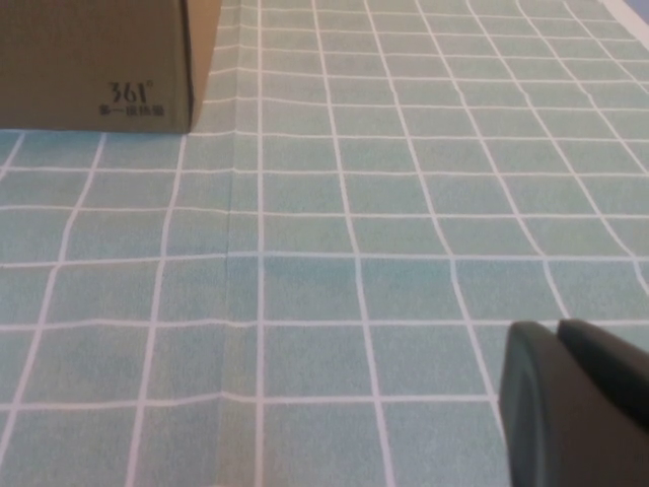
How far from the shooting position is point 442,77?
0.501 metres

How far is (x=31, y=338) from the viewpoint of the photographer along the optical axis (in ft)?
0.912

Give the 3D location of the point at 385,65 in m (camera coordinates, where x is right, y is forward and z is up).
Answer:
(0.052, 0.511, 0.158)

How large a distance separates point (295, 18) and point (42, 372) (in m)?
0.420

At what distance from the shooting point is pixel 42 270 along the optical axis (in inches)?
12.23

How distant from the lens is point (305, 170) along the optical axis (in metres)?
0.391

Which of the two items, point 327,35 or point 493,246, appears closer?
point 493,246

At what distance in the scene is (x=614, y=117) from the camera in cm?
46.9

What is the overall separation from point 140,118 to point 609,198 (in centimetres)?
30.2

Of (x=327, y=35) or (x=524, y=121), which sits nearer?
(x=524, y=121)

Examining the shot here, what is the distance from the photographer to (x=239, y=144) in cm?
41.0

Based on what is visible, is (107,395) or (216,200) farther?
(216,200)

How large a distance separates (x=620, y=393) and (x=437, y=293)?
8.73 inches

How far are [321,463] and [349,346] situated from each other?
0.061 metres

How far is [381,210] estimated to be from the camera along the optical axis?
1.198ft

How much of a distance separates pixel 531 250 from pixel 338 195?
11.6cm

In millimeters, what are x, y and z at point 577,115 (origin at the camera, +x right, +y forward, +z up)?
(192, 468, 107)

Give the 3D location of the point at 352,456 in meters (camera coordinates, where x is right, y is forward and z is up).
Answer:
(0.012, 0.244, -0.079)

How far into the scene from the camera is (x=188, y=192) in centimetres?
36.7

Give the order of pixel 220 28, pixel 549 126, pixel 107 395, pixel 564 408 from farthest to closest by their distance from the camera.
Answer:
pixel 220 28
pixel 549 126
pixel 107 395
pixel 564 408

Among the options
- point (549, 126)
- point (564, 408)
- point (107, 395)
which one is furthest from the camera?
point (549, 126)

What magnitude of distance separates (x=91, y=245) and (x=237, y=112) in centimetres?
16.2

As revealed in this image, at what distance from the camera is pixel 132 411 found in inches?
9.97
